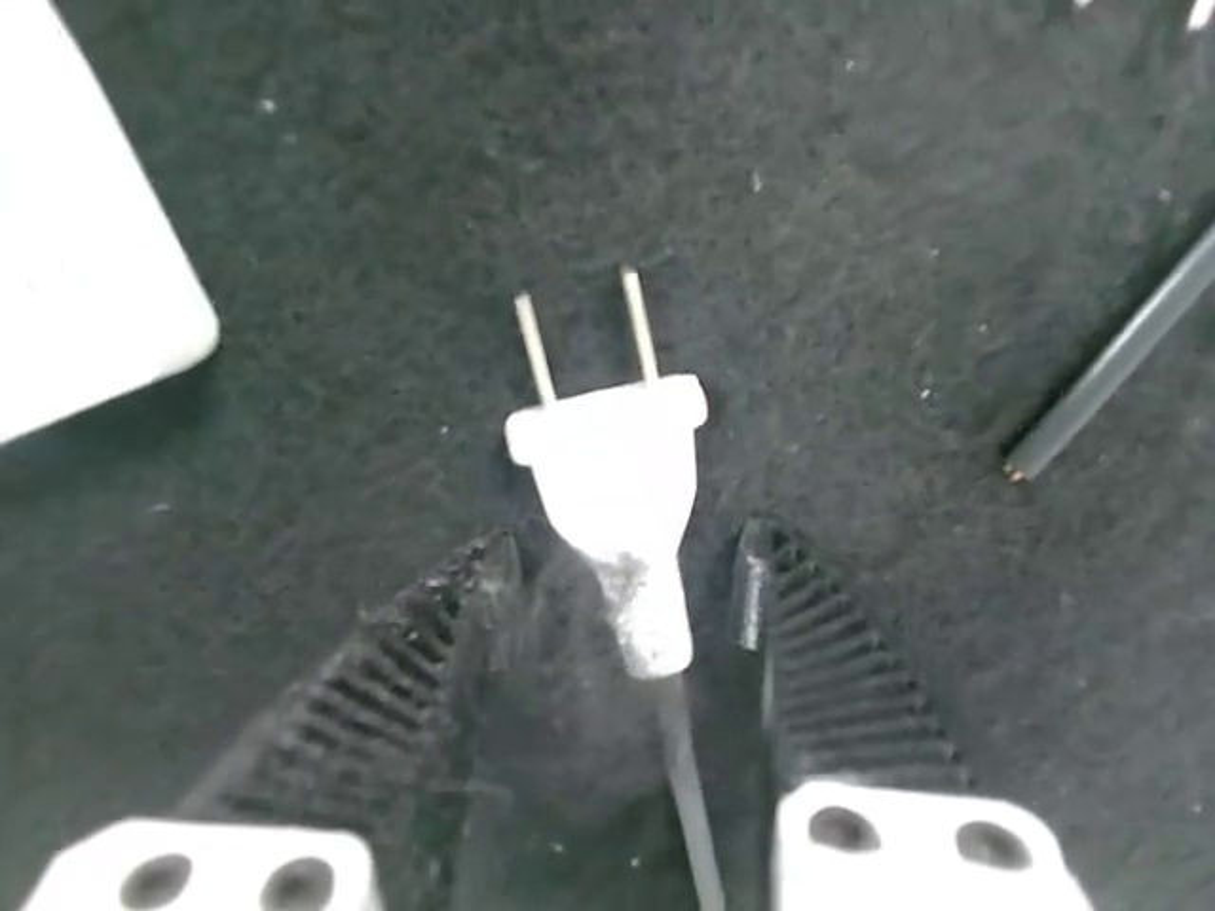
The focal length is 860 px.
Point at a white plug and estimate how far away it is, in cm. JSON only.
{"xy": [608, 477], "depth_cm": 10.8}
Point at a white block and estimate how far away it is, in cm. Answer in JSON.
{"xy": [76, 249], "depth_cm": 9.7}
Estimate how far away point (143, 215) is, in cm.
9.7
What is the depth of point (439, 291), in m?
0.11
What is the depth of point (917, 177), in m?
0.11
